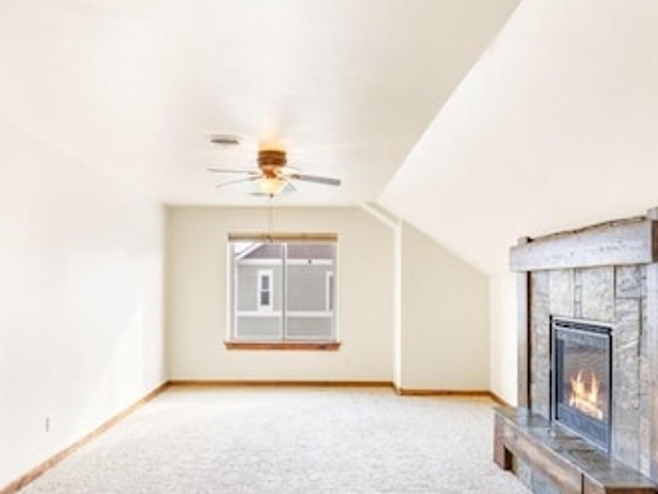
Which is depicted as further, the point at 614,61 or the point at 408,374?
the point at 408,374

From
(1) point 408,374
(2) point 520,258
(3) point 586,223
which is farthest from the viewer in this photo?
(1) point 408,374

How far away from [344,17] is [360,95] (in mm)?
909

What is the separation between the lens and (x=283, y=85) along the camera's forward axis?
3.00 meters

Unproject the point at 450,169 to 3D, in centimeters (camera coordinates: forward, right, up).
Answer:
(428, 87, 55)

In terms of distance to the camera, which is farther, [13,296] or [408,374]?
[408,374]

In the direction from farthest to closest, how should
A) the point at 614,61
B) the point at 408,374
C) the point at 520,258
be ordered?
1. the point at 408,374
2. the point at 520,258
3. the point at 614,61

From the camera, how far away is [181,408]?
6.20 m

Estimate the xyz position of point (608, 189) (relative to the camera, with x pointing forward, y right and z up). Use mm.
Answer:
(2979, 1388, 278)

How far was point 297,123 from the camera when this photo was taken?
3683mm

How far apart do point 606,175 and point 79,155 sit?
12.4 feet

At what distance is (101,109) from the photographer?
3.47 meters

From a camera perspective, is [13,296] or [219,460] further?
[219,460]

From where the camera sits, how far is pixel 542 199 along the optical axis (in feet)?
12.0

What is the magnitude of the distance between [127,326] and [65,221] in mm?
1769

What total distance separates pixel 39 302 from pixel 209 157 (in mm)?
1645

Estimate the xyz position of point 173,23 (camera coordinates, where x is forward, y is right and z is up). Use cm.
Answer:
(230, -60, 85)

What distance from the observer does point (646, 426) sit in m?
2.90

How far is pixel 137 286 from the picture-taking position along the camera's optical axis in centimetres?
633

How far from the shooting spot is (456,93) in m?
3.16

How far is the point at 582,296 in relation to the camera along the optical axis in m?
3.63

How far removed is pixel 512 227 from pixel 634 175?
6.18 feet

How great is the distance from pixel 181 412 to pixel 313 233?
285 centimetres
